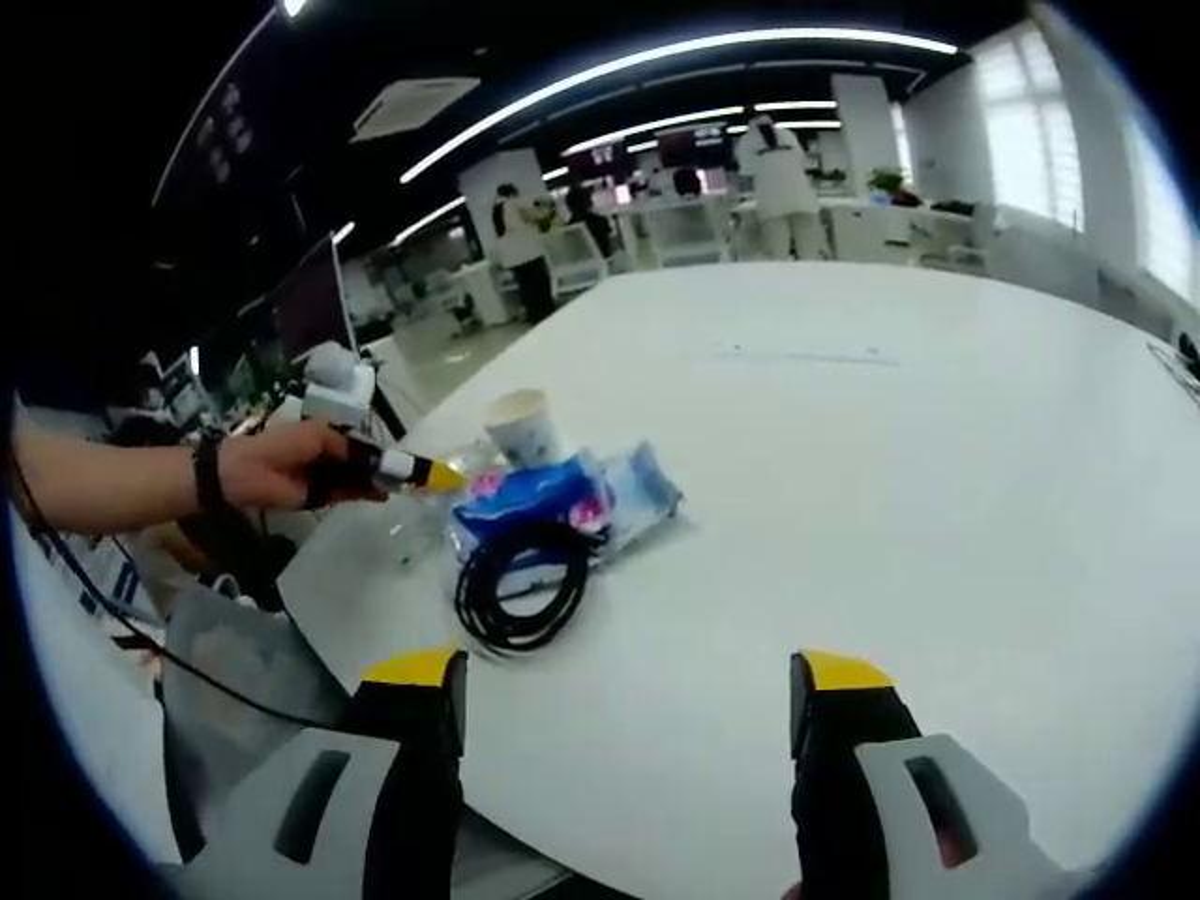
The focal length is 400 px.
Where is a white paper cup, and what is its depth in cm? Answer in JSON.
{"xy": [518, 426], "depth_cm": 36.3}
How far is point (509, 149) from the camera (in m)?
3.338
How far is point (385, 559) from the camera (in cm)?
38.0
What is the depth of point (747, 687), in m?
0.203
